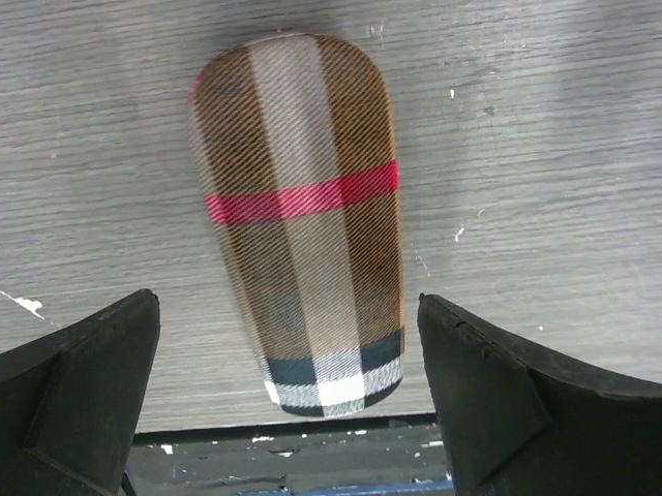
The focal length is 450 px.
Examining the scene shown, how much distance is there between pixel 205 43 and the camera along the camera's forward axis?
139 mm

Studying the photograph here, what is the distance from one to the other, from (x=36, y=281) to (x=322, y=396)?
133mm

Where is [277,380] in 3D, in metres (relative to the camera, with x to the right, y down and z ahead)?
(-0.021, 0.053, 0.176)

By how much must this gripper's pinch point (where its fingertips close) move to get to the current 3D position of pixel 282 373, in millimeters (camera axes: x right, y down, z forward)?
(-4, 30, 23)

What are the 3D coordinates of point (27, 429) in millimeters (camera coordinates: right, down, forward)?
(-52, 31, 72)

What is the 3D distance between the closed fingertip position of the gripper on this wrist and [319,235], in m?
0.03

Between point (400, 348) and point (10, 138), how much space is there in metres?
0.17

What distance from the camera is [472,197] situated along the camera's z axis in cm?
17.7

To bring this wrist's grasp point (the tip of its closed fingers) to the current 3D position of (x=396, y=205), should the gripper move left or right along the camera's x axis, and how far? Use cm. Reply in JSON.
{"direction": "right", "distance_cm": 3.5}

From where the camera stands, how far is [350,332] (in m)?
0.16

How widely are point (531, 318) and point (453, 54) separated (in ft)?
0.42

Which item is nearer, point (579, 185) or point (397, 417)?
point (579, 185)

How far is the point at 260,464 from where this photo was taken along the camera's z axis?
10.53 inches

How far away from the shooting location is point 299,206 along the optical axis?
0.13 meters

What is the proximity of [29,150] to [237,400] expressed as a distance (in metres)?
0.15

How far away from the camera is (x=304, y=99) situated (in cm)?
11.8

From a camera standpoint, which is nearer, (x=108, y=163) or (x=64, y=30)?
(x=64, y=30)

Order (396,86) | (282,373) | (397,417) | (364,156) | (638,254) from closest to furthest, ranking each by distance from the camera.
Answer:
(364,156) → (396,86) → (282,373) → (638,254) → (397,417)

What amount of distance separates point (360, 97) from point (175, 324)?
0.14 m

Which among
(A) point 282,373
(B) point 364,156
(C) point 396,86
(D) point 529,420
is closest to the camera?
(D) point 529,420

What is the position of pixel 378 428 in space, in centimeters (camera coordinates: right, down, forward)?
(2.6, 10.2, 25.5)

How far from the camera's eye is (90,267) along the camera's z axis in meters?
0.18

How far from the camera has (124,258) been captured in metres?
0.18

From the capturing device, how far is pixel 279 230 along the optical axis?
0.443 feet

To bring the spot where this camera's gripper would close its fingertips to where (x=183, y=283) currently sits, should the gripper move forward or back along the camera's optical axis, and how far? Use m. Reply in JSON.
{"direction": "forward", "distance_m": 0.042}

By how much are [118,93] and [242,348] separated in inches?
4.95

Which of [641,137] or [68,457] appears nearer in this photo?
[68,457]
